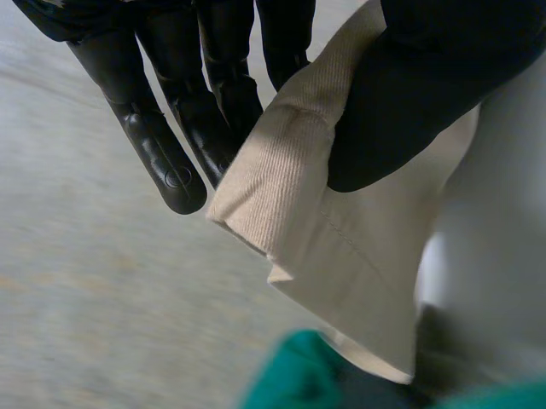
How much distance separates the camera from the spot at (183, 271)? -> 23.1 inches
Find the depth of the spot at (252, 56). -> 24.4 inches
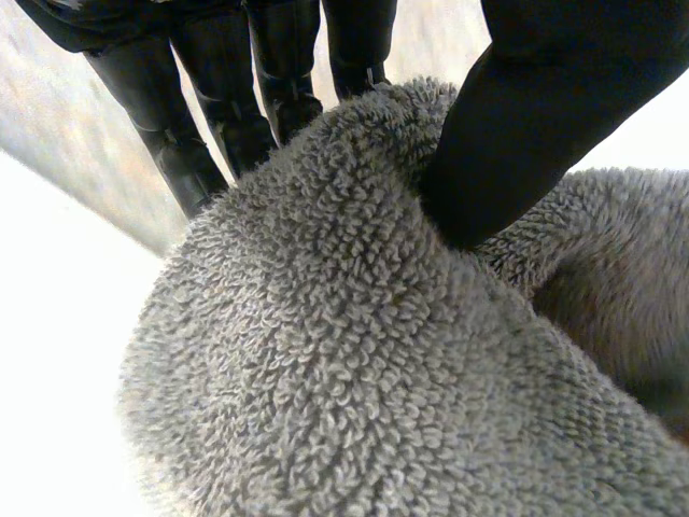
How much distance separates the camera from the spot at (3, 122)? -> 19.6 inches
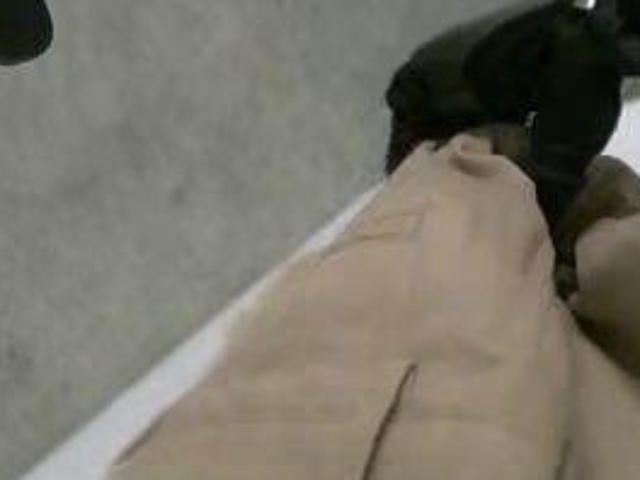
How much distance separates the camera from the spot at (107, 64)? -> 31.7 inches
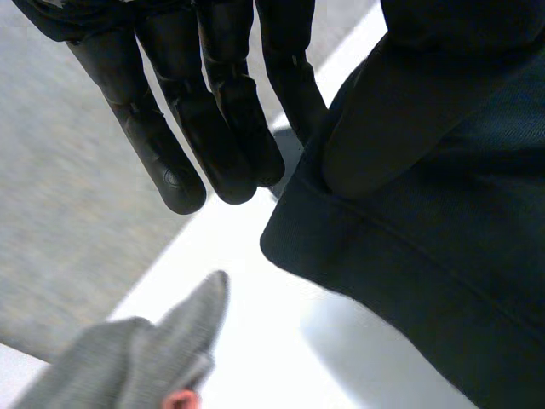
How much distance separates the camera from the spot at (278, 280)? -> 12.8 inches
